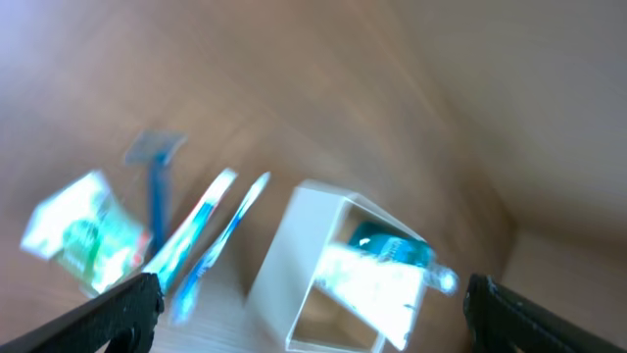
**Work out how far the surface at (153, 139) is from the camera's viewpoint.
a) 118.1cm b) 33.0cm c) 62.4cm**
b)

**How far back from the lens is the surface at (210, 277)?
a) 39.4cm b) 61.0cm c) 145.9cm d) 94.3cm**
a)

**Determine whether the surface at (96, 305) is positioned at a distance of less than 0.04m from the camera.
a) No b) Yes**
a)

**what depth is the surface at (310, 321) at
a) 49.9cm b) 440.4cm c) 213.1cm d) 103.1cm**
a)

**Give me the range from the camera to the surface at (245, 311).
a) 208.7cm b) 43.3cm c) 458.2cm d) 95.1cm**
b)

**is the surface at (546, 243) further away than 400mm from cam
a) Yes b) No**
a)

